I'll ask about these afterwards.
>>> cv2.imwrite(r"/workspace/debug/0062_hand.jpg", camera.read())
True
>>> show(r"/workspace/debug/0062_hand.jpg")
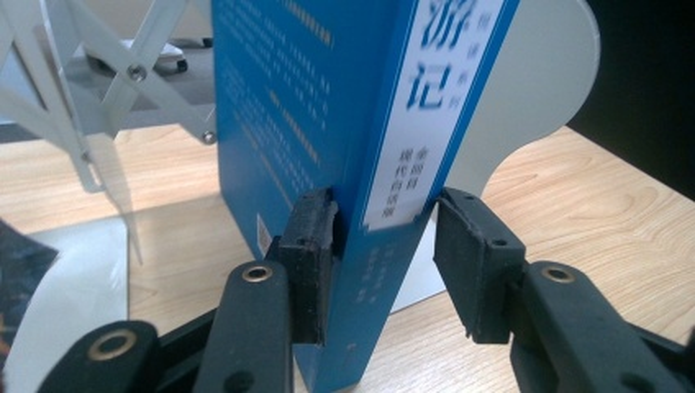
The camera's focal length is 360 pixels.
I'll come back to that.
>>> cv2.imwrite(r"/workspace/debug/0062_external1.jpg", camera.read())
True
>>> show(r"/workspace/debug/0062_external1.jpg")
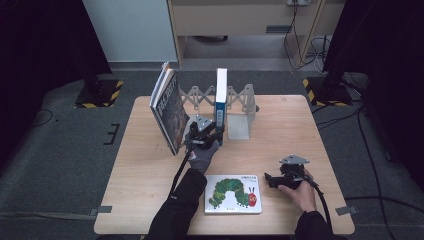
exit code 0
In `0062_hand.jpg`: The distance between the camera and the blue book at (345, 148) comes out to 8.5 centimeters.
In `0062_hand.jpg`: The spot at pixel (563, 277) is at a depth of 6.9 centimeters.
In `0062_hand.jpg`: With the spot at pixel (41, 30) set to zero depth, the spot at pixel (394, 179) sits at -8.2 centimeters.
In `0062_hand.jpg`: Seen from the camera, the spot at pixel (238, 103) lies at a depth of 18.9 centimeters.
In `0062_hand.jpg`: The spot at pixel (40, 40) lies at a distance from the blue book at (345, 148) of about 18.2 centimeters.
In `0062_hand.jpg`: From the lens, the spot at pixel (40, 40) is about 17.0 centimeters away.
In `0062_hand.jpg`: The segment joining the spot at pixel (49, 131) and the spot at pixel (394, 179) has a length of 21.2 centimeters.
